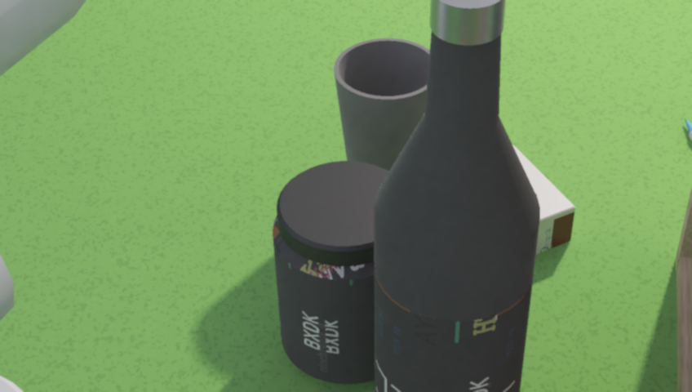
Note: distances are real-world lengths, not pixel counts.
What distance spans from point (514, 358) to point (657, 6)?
53.2 cm

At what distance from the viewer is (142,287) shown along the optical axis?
77.2 centimetres

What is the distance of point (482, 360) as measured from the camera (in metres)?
0.561

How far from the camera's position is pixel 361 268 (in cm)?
64.4

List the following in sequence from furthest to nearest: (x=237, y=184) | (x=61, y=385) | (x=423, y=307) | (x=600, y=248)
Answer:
(x=237, y=184)
(x=600, y=248)
(x=61, y=385)
(x=423, y=307)

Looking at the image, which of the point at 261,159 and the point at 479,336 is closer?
the point at 479,336

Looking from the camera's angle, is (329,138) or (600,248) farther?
(329,138)

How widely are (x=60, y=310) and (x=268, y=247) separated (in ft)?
0.464

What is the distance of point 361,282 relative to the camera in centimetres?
64.6

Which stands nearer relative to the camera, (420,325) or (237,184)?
(420,325)

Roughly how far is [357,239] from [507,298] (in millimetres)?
120

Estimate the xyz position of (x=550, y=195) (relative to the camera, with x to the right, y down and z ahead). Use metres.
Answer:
(0.135, 0.000, 0.785)

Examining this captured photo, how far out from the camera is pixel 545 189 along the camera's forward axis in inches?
31.09

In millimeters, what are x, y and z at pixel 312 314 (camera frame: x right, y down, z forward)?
(-19, 66, 668)

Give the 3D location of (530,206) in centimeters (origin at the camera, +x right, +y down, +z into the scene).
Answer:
(8.2, 0.5, 53.0)

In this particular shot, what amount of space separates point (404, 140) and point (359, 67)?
63mm

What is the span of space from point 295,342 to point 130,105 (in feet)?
1.010

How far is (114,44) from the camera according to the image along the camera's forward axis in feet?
3.240

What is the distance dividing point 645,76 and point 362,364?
38.7 centimetres

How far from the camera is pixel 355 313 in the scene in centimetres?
66.1

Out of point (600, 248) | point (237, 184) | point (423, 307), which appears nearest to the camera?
point (423, 307)

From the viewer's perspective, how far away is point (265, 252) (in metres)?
0.795

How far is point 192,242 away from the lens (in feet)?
2.635
